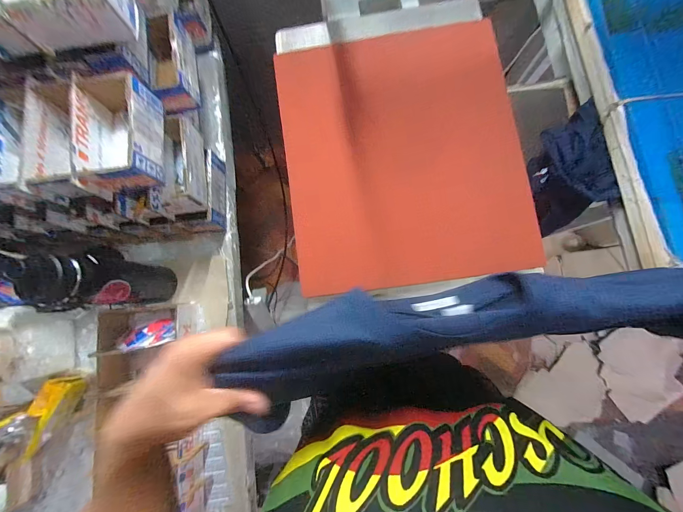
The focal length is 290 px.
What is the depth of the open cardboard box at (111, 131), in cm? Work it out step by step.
Endpoints: (116, 72), (116, 192)
Physical size ≈ 18.9 cm
Size in the image = 192 - 72 = 120 px
Depth = focal length × physical size / size in the image = 290 × 18.9 / 120 = 45.7 cm
